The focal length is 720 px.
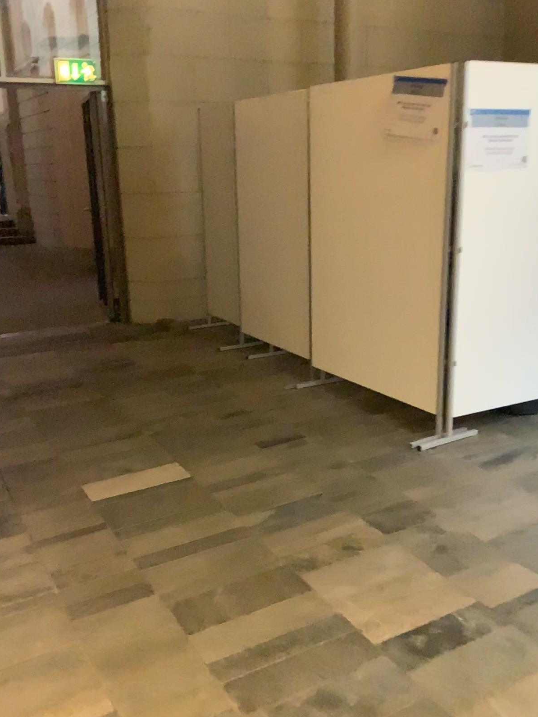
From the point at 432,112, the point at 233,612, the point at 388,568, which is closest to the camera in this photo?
the point at 233,612

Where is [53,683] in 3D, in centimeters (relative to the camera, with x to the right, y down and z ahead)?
(-64, 97, 218)

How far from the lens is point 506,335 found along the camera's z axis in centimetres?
393

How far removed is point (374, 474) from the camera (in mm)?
3512

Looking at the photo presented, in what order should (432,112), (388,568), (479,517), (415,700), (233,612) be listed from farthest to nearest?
(432,112) > (479,517) > (388,568) > (233,612) > (415,700)

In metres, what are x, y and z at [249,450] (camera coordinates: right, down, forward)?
(-0.10, 0.49, 3.82)

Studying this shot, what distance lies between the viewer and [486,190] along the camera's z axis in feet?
11.9

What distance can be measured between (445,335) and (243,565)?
1.68m

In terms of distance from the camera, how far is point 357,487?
3.38 metres

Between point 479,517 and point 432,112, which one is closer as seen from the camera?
point 479,517

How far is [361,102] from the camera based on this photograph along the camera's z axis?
159 inches

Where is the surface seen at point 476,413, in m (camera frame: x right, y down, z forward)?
(1.17, 0.31, 4.06)

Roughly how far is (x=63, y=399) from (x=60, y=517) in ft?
5.36

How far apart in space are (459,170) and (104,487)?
7.57ft

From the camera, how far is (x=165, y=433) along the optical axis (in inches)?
160

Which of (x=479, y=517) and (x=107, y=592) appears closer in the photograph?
(x=107, y=592)

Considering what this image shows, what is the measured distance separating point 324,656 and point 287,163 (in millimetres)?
3503

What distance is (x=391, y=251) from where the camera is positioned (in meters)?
4.00

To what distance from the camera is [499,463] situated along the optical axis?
3.58 meters

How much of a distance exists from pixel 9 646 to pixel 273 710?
907 mm

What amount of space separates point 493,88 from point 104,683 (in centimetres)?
310

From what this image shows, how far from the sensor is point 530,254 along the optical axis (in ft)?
12.7

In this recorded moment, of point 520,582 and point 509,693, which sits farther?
point 520,582
